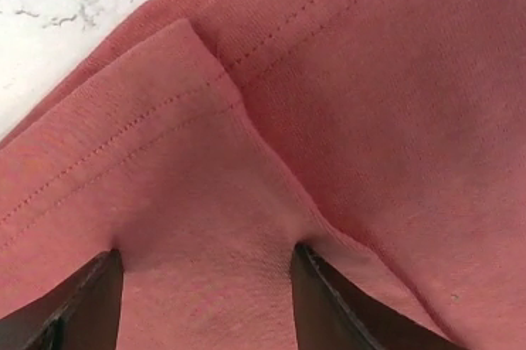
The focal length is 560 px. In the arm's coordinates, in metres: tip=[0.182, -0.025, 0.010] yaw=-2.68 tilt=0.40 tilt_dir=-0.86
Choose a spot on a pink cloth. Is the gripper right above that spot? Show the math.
Pink cloth: pixel (397, 74)
Spot straight below the gripper: (203, 265)
Gap right in the image: about 0.043 m
Gap up in the image: about 0.053 m
Image right, in the arm's axes = (cos(yaw), sin(yaw)) = (cos(-2.68), sin(-2.68)) = (-0.895, -0.445)
Image up, in the arm's axes = (-sin(yaw), cos(yaw)) = (0.445, -0.895)
Move = gap right * image right + gap up * image up = 0.043 * (-0.895, -0.445) + 0.053 * (0.445, -0.895) = (-0.015, -0.067) m
Goal = tip + move = (0.182, -0.025) + (-0.015, -0.067) = (0.167, -0.092) m
Length of the move = sqrt((-0.015)^2 + (-0.067)^2) = 0.069 m
Lined up (within 0.02 m)? 0.069 >= 0.02, so no
